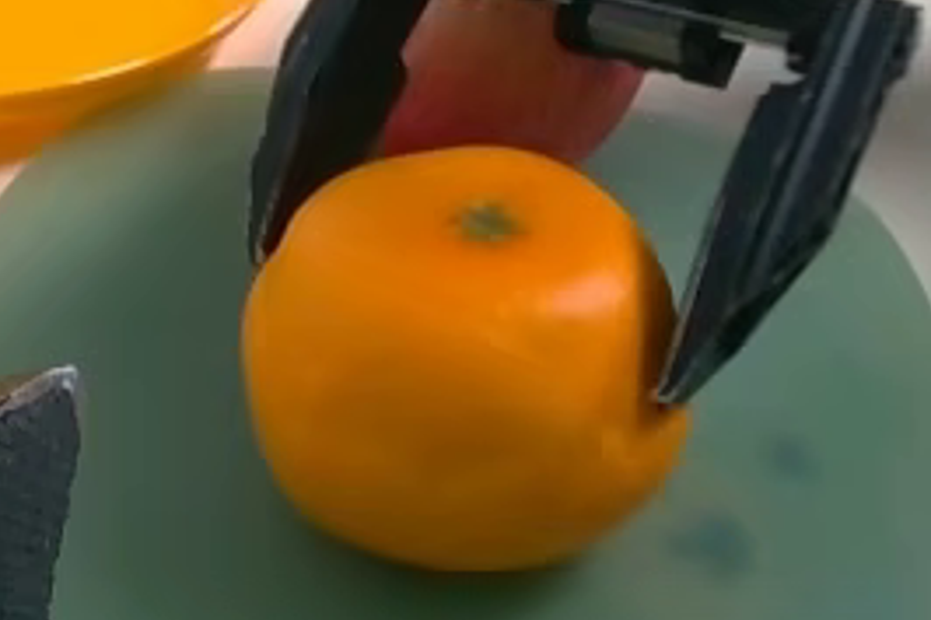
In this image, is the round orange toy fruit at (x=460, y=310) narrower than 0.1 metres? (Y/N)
Y
